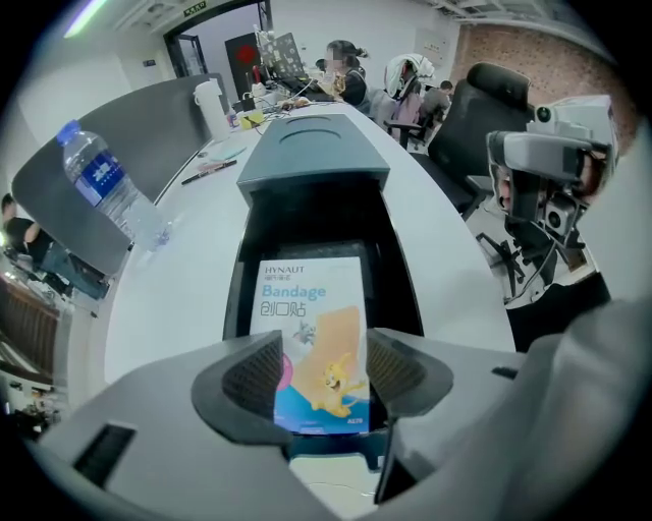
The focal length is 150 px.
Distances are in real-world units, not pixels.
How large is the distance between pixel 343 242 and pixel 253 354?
0.14 metres

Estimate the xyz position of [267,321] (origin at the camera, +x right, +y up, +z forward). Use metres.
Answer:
(-0.045, -0.049, 0.111)

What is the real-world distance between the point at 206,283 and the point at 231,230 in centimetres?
7.8

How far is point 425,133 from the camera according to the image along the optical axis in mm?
2396

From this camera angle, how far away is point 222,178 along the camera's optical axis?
0.848 ft

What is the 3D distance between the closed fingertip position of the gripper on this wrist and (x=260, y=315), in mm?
60

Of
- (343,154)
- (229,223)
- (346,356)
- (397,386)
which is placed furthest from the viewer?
(229,223)

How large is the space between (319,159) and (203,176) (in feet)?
1.04

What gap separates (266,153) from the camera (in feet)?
0.52

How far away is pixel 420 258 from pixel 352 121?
53.5 cm

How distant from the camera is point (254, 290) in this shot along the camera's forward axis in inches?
4.81

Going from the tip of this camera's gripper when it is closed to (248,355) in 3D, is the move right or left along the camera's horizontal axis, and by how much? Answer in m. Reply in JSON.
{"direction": "left", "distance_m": 0.048}

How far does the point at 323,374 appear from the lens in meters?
0.09

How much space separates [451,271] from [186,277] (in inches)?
12.86

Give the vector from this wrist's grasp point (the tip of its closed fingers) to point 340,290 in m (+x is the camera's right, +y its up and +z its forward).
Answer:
(0.004, 0.028, 0.011)

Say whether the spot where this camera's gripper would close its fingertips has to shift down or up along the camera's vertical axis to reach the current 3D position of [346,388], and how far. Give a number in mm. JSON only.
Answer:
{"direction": "down", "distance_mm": 36}

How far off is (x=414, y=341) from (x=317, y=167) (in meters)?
0.16

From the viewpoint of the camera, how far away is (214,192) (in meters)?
0.24

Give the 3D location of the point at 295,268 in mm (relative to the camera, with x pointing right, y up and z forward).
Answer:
(-26, -8, 131)

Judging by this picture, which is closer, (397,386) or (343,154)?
(397,386)

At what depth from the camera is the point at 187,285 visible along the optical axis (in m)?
0.15

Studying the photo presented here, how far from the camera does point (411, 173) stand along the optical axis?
0.808 ft

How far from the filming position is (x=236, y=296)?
0.352ft

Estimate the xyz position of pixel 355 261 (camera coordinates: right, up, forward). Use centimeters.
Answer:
(2.6, -0.2, 13.2)

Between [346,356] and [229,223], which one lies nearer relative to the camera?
[346,356]

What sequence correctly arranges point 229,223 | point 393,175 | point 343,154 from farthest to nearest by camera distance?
1. point 393,175
2. point 229,223
3. point 343,154
